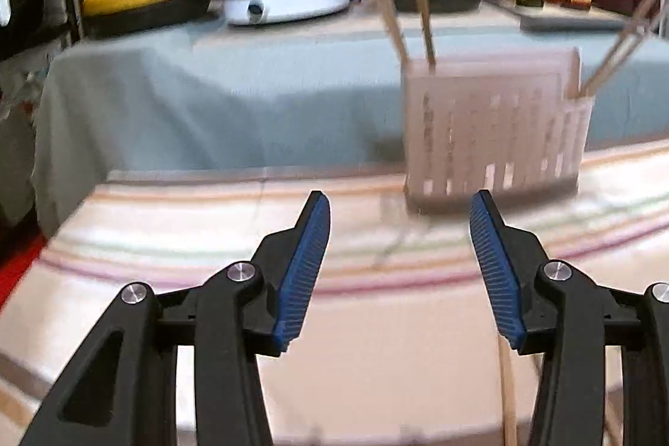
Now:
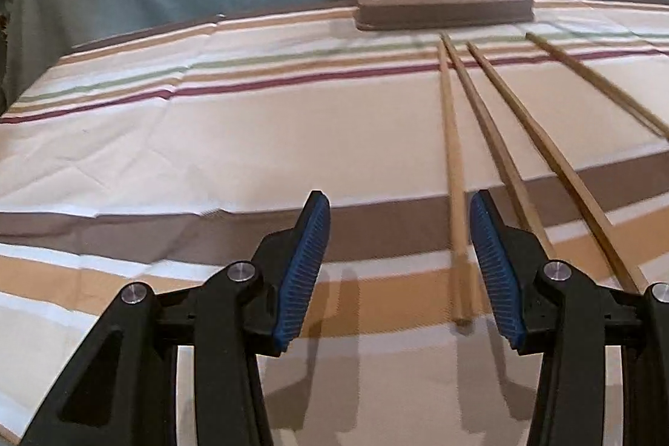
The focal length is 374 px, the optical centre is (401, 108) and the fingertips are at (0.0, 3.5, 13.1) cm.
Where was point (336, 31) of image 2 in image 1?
[387, 216]
